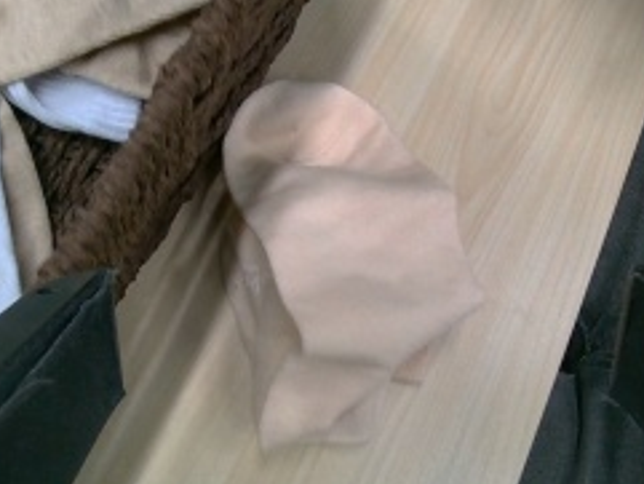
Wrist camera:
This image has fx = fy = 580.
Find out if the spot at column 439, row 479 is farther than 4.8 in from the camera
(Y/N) Y
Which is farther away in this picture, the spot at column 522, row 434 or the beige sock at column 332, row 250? The spot at column 522, row 434, by depth.
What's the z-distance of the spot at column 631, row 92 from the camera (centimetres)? Approximately 30.0 cm.
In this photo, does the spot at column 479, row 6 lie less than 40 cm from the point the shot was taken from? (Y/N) Y
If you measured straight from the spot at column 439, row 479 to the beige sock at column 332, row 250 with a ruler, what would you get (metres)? Approximately 0.106 m.
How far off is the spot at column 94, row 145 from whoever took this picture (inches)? About 8.5 in from the camera.
